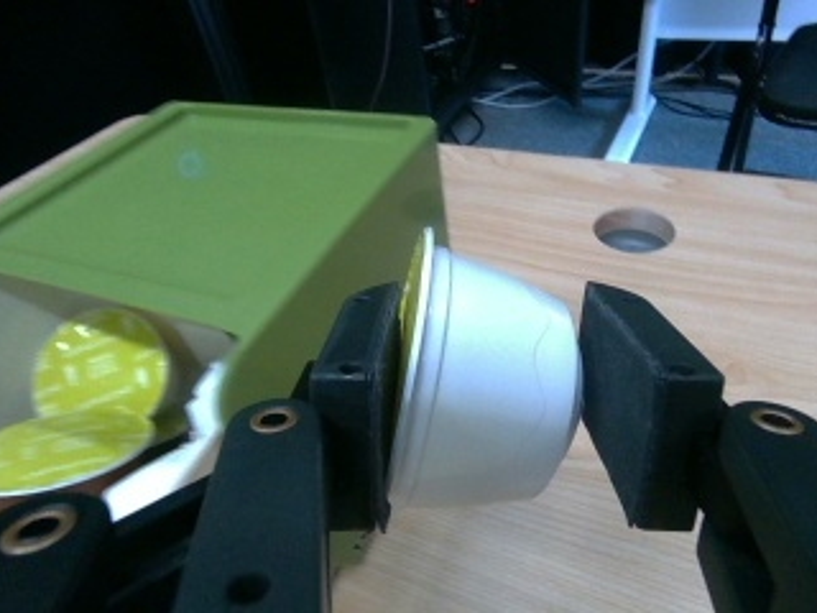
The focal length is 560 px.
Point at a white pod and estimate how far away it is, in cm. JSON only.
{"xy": [483, 376], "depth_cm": 7.9}
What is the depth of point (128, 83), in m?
1.262
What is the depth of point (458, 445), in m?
0.079
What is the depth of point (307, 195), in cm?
18.7
